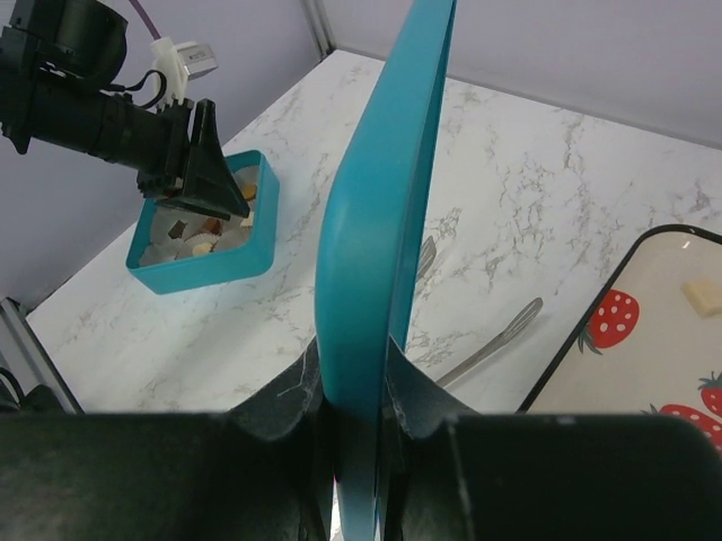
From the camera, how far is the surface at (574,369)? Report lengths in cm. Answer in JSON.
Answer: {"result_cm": 41.0}
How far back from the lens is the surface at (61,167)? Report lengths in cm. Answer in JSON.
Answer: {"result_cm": 65.6}
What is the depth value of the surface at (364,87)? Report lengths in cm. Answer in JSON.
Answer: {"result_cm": 75.1}
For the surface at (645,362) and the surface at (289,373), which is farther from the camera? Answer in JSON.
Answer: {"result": "surface at (645,362)"}
